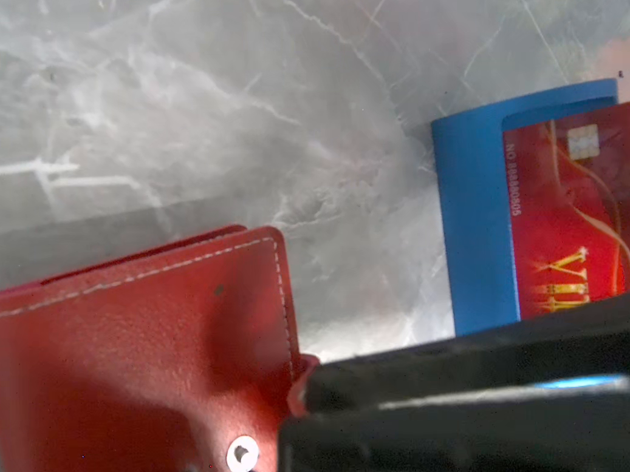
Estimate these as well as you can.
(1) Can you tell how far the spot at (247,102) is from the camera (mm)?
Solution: I'd estimate 122 millimetres.
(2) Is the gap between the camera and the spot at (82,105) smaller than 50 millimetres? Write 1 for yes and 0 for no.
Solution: 0
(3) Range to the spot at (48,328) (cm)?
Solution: Approximately 7.1 centimetres.
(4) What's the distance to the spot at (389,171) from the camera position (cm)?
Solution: 16.5 centimetres or so.
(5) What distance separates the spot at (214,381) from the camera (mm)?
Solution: Roughly 95 millimetres from the viewpoint.
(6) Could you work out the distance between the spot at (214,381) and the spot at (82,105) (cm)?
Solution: About 7.0 centimetres, straight-line.
